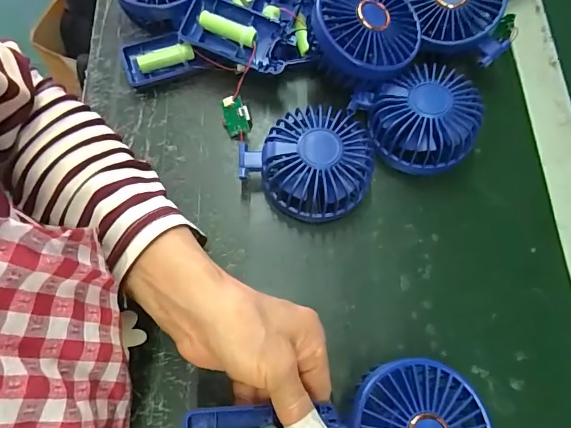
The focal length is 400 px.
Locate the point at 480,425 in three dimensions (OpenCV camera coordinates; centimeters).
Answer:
(11.9, 12.9, 24.8)

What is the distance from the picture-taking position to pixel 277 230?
33.0 centimetres

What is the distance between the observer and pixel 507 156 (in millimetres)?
351

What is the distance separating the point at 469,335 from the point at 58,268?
0.912 feet

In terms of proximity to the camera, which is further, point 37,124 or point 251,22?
point 251,22

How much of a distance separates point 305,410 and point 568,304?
225mm

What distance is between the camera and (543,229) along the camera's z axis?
331mm

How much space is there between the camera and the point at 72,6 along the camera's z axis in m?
0.846

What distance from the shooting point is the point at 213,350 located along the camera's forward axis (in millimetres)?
227

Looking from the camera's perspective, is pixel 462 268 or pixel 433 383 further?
pixel 462 268

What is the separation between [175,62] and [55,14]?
0.701 m

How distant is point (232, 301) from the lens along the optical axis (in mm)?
225

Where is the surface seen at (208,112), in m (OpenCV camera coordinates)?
(-0.069, -0.090, 0.360)

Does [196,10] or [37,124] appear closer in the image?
[37,124]

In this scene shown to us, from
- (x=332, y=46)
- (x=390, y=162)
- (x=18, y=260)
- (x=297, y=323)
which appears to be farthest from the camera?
(x=390, y=162)

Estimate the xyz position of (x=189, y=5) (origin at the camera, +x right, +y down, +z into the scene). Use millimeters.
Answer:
(-82, -179, 348)

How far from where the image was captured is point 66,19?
872 mm

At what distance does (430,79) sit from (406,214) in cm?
11.0

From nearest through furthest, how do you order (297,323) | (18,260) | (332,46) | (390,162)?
(18,260) < (297,323) < (332,46) < (390,162)

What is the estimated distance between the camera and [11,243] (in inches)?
6.34

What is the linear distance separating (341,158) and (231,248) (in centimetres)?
11.1

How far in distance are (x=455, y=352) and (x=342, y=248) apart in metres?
0.112

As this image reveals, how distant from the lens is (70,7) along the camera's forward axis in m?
0.847
